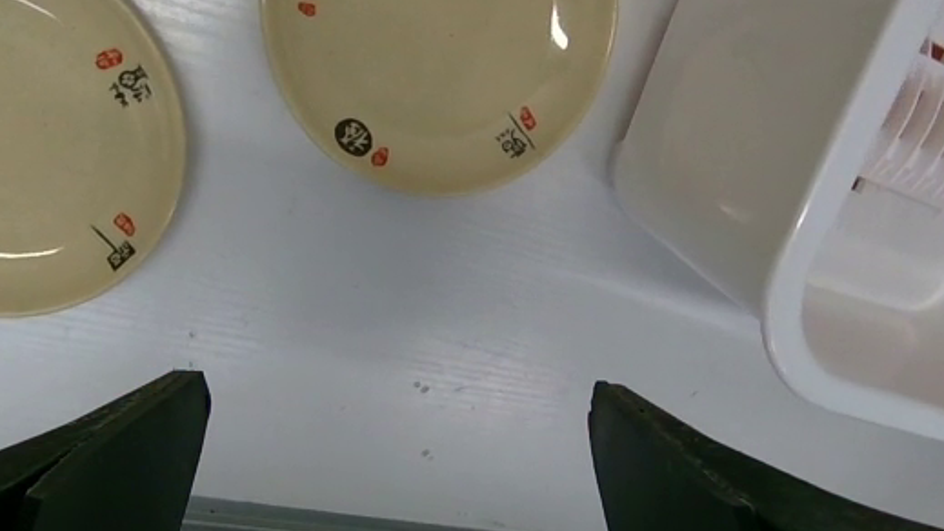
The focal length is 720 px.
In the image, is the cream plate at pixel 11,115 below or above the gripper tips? Above.
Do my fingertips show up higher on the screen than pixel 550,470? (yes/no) Yes.
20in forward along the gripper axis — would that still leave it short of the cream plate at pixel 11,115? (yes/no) No.
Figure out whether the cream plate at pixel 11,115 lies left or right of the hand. left
